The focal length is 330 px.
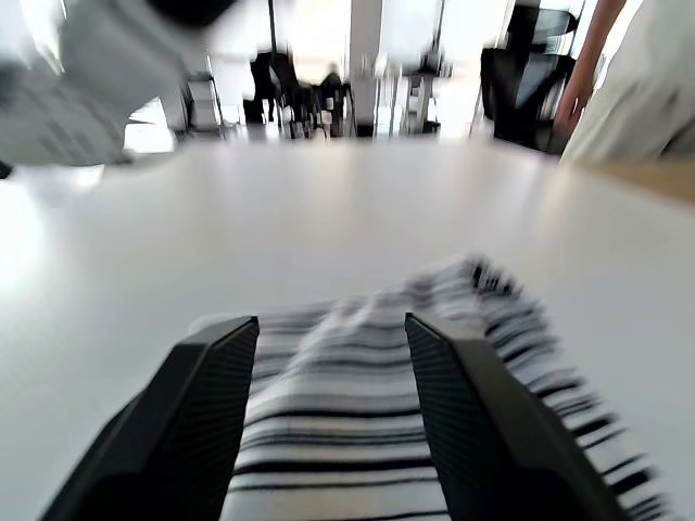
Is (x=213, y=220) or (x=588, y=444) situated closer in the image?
(x=588, y=444)

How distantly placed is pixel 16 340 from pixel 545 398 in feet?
1.067

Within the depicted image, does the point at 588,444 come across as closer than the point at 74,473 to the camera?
No

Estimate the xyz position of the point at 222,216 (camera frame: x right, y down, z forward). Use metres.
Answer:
(-0.146, -0.080, 0.391)

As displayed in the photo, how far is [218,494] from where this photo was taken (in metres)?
0.073

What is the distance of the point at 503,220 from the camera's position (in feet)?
1.280

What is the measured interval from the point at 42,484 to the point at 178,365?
14.8 centimetres

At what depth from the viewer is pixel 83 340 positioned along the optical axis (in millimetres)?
215

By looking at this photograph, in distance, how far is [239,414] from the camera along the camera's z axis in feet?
0.281

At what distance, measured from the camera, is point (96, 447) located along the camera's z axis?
0.181 feet

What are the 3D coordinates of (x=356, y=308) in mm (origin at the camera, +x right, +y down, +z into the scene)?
(8, 17, 230)

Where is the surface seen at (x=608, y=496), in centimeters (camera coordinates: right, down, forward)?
(3.9, 3.1, 4.8)

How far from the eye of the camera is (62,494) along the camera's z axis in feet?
0.157

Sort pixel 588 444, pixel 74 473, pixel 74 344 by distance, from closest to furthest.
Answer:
1. pixel 74 473
2. pixel 588 444
3. pixel 74 344

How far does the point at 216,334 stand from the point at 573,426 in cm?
17.5

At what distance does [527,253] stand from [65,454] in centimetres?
36.6

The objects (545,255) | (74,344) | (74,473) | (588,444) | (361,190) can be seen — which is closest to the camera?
(74,473)

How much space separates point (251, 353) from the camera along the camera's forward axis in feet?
0.311

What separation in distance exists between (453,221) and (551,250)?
0.106 meters

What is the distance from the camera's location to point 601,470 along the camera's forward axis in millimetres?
143

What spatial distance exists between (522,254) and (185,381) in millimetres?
324

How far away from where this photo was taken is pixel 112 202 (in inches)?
16.75

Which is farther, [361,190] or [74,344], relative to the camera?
[361,190]
